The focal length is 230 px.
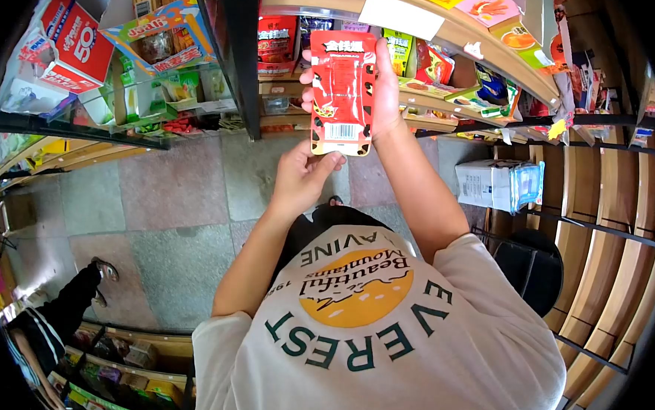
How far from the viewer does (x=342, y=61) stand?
0.718 ft

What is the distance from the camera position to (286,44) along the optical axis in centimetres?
32.8

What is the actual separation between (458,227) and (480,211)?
76.04 inches

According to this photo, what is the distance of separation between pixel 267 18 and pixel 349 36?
7.16 inches

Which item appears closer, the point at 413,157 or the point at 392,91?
the point at 392,91

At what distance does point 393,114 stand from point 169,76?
475mm

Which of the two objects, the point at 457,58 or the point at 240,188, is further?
the point at 240,188

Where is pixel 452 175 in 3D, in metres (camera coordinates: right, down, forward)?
(0.945, -0.219, 1.545)

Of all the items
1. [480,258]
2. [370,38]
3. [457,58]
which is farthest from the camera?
[457,58]

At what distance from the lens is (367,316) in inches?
7.13

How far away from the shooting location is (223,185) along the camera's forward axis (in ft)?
3.71

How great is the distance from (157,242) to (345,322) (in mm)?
1313

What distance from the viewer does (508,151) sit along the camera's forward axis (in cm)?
177.5

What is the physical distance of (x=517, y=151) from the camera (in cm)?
175.0

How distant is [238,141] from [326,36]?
1035mm

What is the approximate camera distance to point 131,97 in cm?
42.2

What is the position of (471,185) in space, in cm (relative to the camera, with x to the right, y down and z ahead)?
(105.2, -13.8, 143.7)

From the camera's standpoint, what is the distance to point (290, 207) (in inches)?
10.88

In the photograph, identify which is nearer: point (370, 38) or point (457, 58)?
point (370, 38)

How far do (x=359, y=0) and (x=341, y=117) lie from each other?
5.59 inches

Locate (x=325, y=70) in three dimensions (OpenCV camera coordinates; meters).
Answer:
(-0.002, -0.151, 0.225)

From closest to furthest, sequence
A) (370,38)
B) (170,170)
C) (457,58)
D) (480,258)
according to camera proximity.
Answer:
(370,38)
(480,258)
(457,58)
(170,170)

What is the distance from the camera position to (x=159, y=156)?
0.99 meters
